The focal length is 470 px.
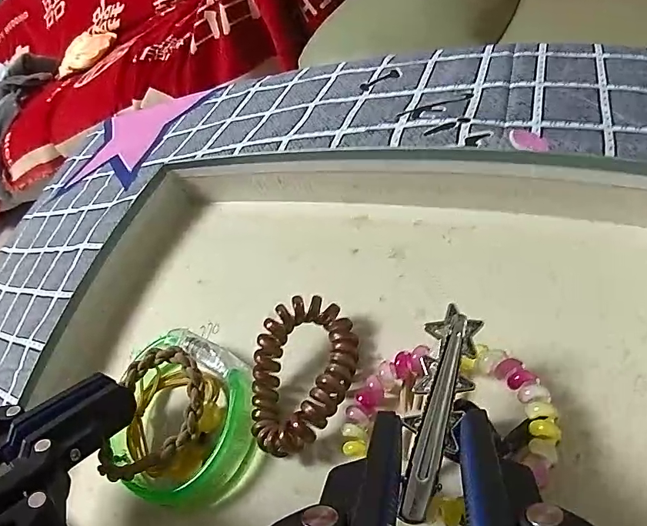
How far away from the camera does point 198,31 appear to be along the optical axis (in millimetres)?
806

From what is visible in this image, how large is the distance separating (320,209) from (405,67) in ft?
0.493

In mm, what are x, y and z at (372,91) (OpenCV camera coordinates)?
(30, -119, 312)

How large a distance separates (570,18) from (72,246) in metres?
0.640

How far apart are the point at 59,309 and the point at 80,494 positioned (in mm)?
152

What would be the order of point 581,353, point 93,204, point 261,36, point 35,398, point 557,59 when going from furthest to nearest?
point 261,36 → point 93,204 → point 557,59 → point 35,398 → point 581,353

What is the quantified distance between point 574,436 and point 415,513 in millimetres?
63

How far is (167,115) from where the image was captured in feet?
1.448

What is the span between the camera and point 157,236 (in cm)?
27.9

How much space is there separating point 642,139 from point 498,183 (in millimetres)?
100

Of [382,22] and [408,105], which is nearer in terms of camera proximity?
[408,105]

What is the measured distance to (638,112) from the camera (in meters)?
0.212

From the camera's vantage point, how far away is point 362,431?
0.150 m

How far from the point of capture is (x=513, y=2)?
607 mm

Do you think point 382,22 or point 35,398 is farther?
point 382,22

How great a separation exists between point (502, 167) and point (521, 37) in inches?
18.09

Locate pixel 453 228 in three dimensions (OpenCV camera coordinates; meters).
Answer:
(0.056, -0.016, 0.202)

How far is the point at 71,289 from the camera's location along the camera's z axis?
0.313 meters

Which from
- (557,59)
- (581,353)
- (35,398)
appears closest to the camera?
(581,353)

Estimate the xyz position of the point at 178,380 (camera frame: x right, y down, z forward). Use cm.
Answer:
(-6.7, 5.0, 20.2)

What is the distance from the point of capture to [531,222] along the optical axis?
18.5 centimetres

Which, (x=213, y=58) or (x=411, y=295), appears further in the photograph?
(x=213, y=58)

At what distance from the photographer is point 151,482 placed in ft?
0.561
